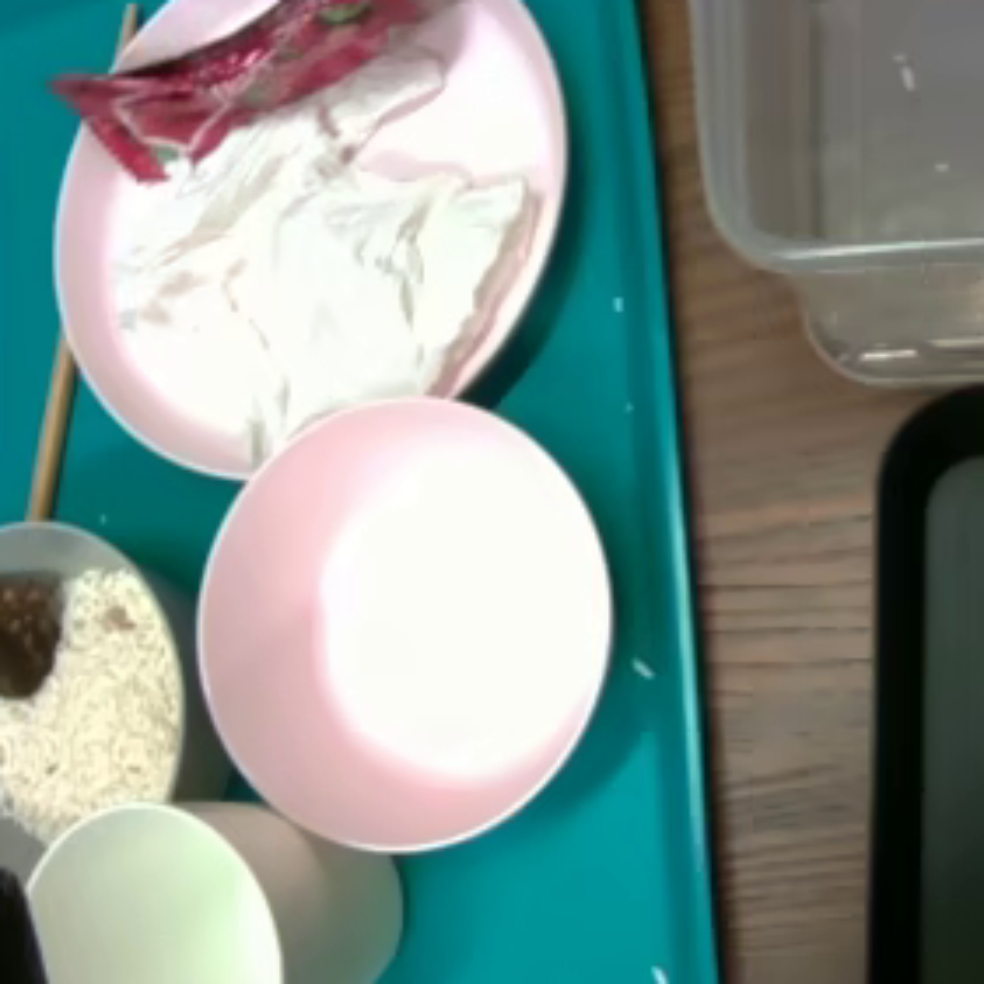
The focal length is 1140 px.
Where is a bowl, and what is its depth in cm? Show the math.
Location: (400, 656)
Edge pixels: (406, 400), (406, 849)
Size in pixels = 849 − 400 = 449 px
Actual size ≈ 12.0 cm
Distance from the camera = focal length × actual size / size in pixels = 1140 × 12.0 / 449 = 30.5 cm
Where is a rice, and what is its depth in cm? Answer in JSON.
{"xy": [75, 744], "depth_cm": 36.4}
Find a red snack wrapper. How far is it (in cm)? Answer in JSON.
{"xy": [159, 113], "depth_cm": 37.4}
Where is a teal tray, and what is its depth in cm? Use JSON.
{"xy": [558, 912], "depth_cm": 32.1}
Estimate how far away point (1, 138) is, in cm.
43.1
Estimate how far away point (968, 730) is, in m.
0.294
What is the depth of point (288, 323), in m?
0.366
